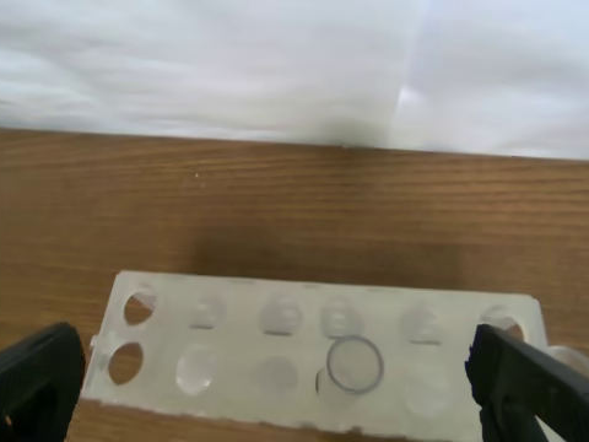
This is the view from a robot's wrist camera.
| nearest to cam (the spot at pixel 444,286|the spot at pixel 157,306) | the spot at pixel 157,306 |
| distance from camera to the spot at pixel 574,405 | 68mm |
| farthest of the spot at pixel 403,158 and the spot at pixel 574,310 | the spot at pixel 403,158 |
| viewer distance to the spot at pixel 184,284 | 177mm |
| the spot at pixel 296,112 depth estimate | 297mm |
| d(the spot at pixel 444,286, the spot at pixel 184,284) | 169mm |
| Euclidean distance the spot at pixel 157,306 to the spot at pixel 574,405 | 150mm |
